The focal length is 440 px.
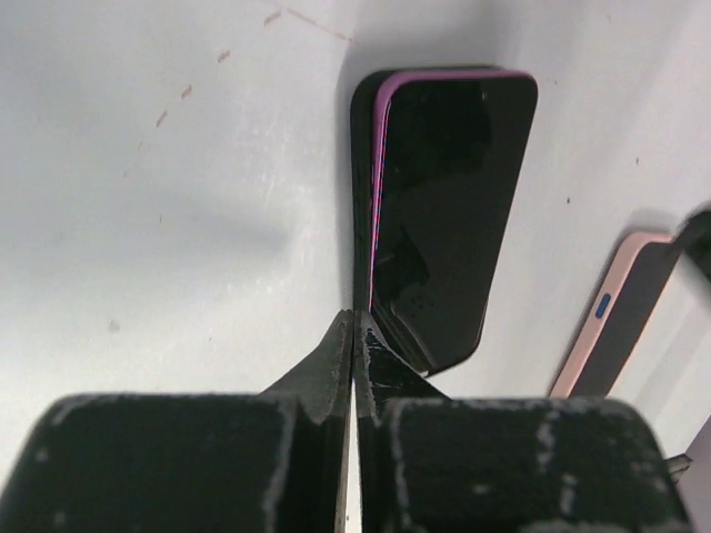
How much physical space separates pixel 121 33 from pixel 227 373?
0.126 m

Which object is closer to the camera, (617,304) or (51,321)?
(51,321)

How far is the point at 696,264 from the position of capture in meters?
0.143

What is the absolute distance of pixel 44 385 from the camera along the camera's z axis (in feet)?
0.482

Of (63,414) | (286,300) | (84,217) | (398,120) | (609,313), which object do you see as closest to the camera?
(63,414)

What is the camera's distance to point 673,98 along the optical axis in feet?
0.826

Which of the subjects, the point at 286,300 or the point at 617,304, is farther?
the point at 617,304

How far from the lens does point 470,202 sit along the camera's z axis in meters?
0.189

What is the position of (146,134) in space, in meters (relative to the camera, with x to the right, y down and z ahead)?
(-0.064, -0.041, 0.130)

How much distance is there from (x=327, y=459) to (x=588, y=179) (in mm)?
248

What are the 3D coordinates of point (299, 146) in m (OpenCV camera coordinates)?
(-0.022, -0.045, 0.156)

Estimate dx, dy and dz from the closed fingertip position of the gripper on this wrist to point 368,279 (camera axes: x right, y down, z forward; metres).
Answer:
(0.006, -0.014, 0.034)

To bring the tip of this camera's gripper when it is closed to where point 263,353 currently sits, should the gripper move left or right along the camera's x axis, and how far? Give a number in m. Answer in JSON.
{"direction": "left", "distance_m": 0.039}

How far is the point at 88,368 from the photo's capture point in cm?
15.2

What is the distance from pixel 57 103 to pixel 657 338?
1.523 feet

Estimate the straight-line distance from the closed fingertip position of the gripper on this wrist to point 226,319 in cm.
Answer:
5.5

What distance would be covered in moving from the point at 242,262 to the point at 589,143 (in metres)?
0.194

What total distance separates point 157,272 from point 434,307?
0.124 m

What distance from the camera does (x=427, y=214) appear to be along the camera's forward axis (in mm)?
181

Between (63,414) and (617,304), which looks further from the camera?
(617,304)

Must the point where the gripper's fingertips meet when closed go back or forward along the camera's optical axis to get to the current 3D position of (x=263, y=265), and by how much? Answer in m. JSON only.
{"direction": "forward", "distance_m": 0.020}

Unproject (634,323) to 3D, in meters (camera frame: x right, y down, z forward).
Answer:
(0.208, 0.040, 0.325)

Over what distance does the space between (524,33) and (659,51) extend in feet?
0.334

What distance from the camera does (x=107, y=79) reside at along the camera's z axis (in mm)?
120

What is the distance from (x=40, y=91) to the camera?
11.4cm

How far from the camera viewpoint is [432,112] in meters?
0.158

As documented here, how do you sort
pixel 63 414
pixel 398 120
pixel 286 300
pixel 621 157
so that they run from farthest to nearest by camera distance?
pixel 621 157, pixel 286 300, pixel 398 120, pixel 63 414
